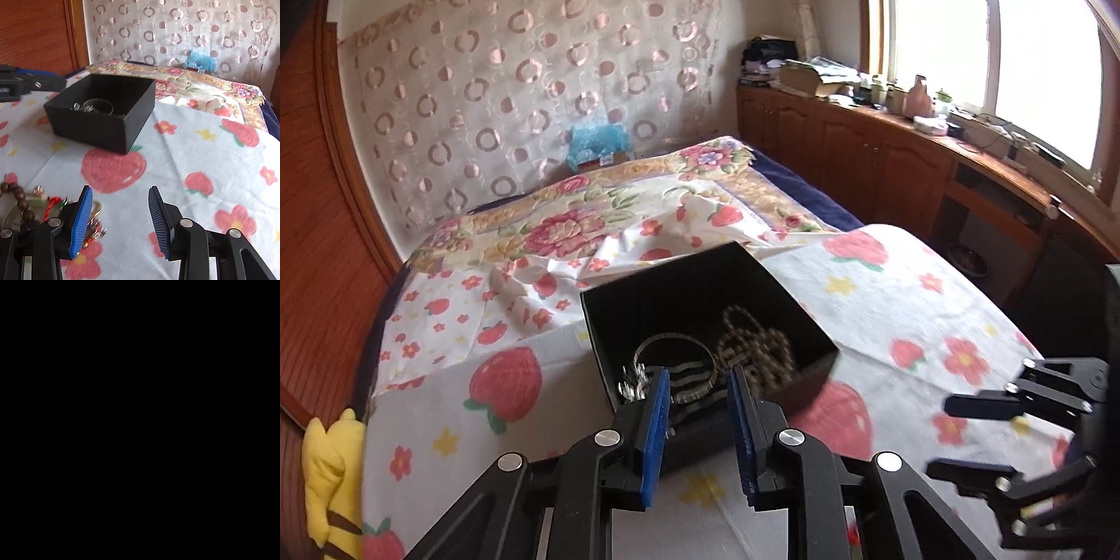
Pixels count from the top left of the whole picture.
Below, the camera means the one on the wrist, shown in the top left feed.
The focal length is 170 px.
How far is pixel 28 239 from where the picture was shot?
0.059 meters

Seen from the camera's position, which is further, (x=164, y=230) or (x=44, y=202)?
(x=44, y=202)

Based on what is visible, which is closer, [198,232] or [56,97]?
[198,232]

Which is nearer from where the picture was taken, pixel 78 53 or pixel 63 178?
pixel 63 178

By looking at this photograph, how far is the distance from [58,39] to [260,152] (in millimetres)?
1347

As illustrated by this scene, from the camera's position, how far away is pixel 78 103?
0.273 m

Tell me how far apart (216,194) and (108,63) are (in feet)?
4.637

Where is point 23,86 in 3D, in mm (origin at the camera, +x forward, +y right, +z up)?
(110, -95, 47)

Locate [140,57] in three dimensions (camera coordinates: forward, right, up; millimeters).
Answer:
(1980, 35, 1055)

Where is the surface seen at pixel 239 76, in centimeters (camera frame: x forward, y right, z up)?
(163.3, 120.9, 76.2)

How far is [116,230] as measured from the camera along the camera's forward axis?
0.449ft

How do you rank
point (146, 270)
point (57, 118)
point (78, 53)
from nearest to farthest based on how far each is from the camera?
1. point (146, 270)
2. point (57, 118)
3. point (78, 53)

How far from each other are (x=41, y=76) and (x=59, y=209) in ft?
0.439

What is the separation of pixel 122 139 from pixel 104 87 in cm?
14.6

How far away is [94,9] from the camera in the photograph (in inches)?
65.26

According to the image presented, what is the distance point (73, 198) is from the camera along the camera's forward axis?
160 mm

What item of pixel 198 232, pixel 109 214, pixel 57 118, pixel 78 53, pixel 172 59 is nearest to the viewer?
pixel 198 232

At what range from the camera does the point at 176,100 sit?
88.1 centimetres

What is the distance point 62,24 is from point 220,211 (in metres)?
1.421

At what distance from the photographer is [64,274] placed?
3.86 inches

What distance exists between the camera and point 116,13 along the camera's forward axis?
1.652 metres

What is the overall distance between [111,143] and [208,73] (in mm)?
1817

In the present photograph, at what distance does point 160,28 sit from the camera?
1651mm
